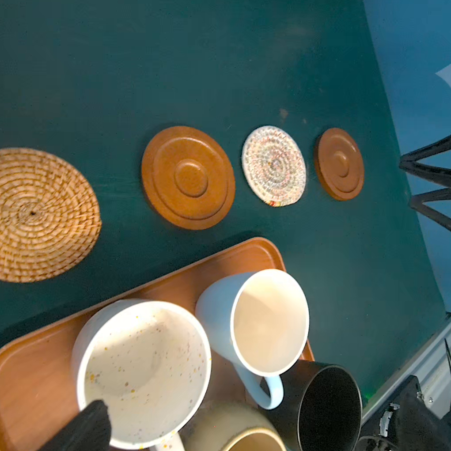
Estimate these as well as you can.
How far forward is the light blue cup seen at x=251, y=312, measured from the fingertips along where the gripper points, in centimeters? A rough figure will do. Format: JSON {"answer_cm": 18}
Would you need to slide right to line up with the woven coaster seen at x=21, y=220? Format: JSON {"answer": false}
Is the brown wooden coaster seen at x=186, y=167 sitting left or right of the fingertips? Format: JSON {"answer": "left"}
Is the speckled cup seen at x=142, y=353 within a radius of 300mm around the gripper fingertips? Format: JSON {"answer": true}
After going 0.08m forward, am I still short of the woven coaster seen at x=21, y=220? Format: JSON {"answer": true}
